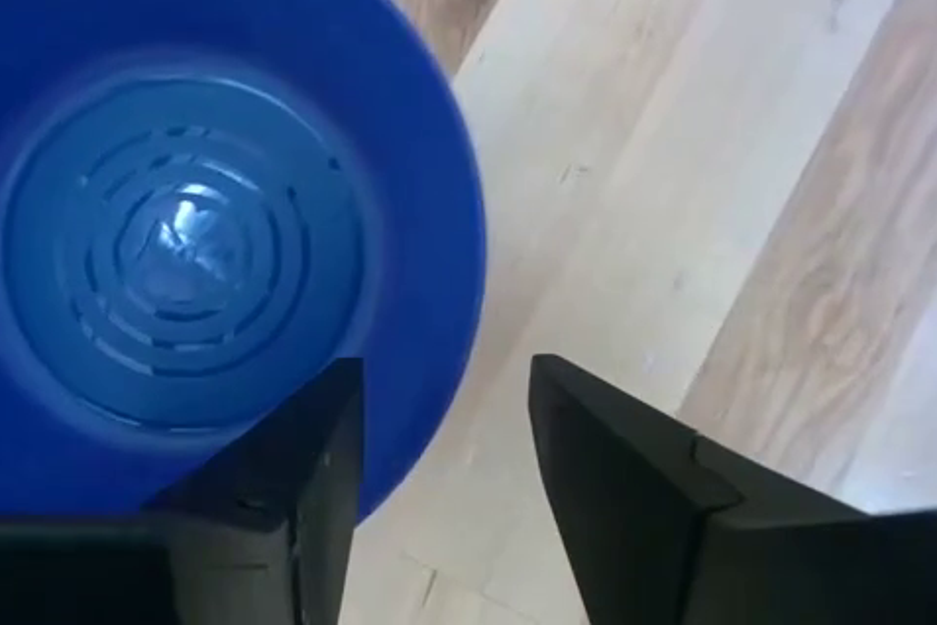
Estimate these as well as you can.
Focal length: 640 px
In the tool frame, the up-or-down offset from the tool line to the blue bowl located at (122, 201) is 0.022m up.
Centering the tool tip on the blue bowl calls for a sideways translation of 0.073m to the left.
The axial distance from the jaws to the blue bowl is 0.047m.
